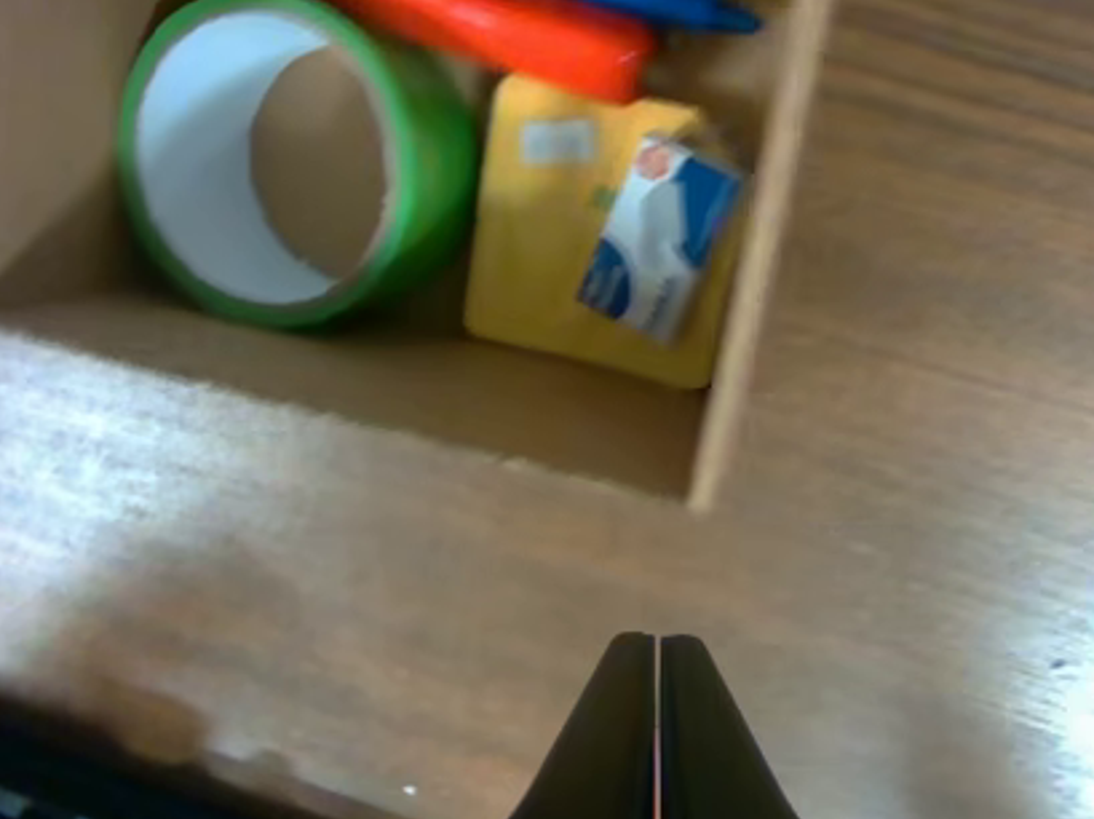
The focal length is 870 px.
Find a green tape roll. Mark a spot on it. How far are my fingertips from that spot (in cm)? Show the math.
Where the fingertips would meet: pixel (659, 673), depth ≈ 9.5 cm
Green tape roll: pixel (220, 52), depth ≈ 24.8 cm
Forward = object depth - fingertip depth = 24.8 - 9.5 = 15.3 cm
Right of the fingertips ≈ -12.6 cm
Down from the fingertips ≈ -12.2 cm
Straight-line distance = √(forward² + right² + down²) = √(15.3² + (-12.6)² + (-12.2)²) = 23.3 cm
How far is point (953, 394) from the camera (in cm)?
26.7
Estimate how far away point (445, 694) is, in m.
0.326
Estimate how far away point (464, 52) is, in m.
0.240
